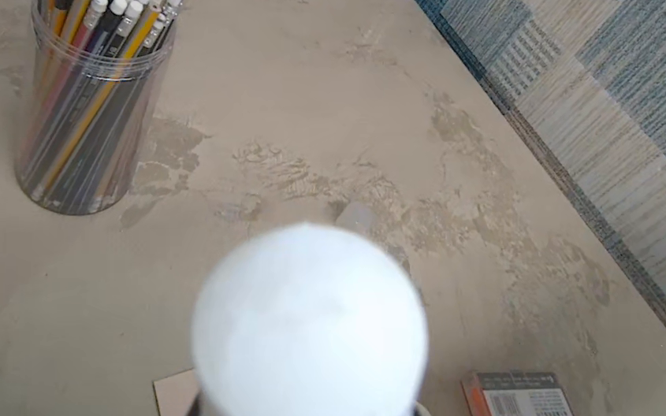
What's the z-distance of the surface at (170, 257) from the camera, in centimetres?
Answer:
40 cm
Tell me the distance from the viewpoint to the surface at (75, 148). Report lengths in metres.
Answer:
0.33 m
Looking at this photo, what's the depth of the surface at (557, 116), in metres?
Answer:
0.75 m
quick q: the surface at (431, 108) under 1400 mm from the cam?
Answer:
yes
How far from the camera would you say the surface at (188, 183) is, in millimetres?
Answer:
441 mm
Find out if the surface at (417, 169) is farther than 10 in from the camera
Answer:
yes
